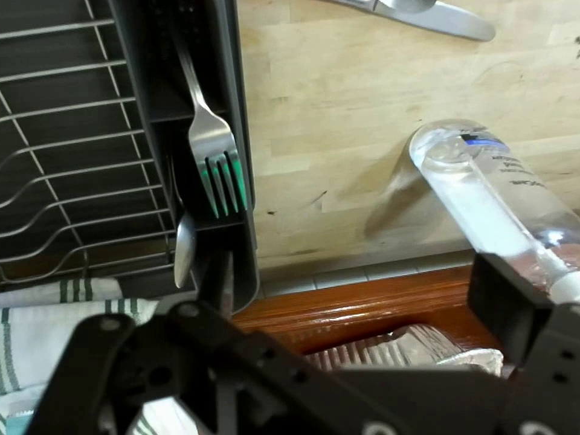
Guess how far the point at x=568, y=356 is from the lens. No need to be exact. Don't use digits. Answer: nine centimetres
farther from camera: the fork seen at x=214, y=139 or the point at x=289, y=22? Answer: the point at x=289, y=22
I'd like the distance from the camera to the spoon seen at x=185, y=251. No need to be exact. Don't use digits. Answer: thirty-three centimetres
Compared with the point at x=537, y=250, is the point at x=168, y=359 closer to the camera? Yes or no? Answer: yes
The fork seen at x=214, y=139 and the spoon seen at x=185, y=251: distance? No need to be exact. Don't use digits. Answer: ten centimetres
